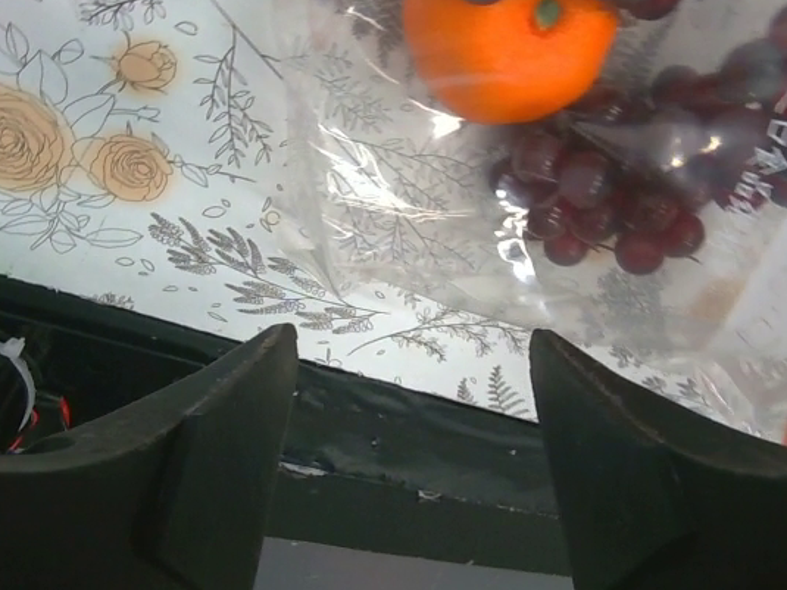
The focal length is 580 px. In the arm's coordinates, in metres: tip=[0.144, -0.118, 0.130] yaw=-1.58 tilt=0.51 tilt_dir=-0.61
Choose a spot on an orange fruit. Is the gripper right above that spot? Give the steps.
Orange fruit: at (508, 61)
Spot straight below the gripper: (333, 197)
Offset right in the image ≈ 0.050 m
Offset up in the image ≈ 0.060 m
Image right, in the arm's axes = (cos(yaw), sin(yaw)) = (cos(-1.58), sin(-1.58)) = (-0.009, -1.000)
Image up, in the arm's axes = (-sin(yaw), cos(yaw)) = (1.000, -0.009)
Move = offset right * image right + offset up * image up = 0.050 * (-0.009, -1.000) + 0.060 * (1.000, -0.009) = (0.060, -0.051) m
Target = tip + move = (0.144, -0.118) + (0.060, -0.051) = (0.204, -0.169) m
Length of the move = sqrt(0.060^2 + (-0.051)^2) = 0.079 m
Lined up (within 0.02 m)? 0.079 >= 0.02, so no
